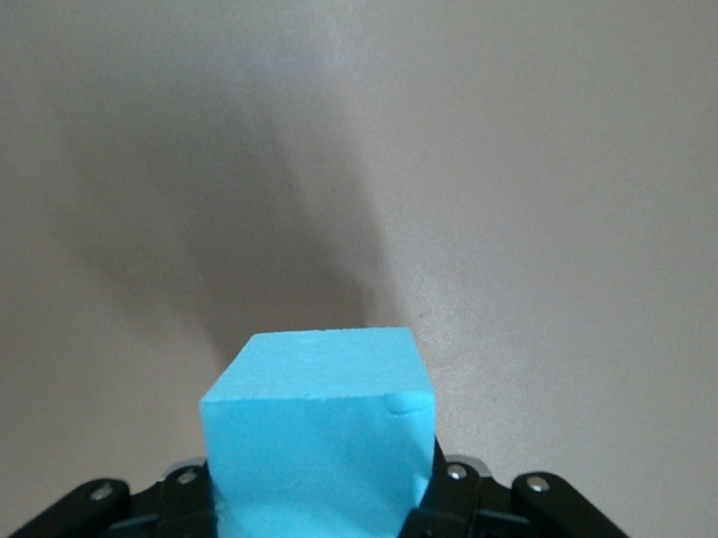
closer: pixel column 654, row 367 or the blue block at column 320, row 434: the blue block at column 320, row 434
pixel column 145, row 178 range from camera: 20 cm
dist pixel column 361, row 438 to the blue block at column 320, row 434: 1 cm
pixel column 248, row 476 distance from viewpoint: 11 cm
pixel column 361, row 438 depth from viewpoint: 11 cm
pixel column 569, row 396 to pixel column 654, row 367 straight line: 5 cm
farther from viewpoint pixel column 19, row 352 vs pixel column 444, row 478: pixel column 19, row 352
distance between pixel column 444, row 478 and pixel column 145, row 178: 18 cm
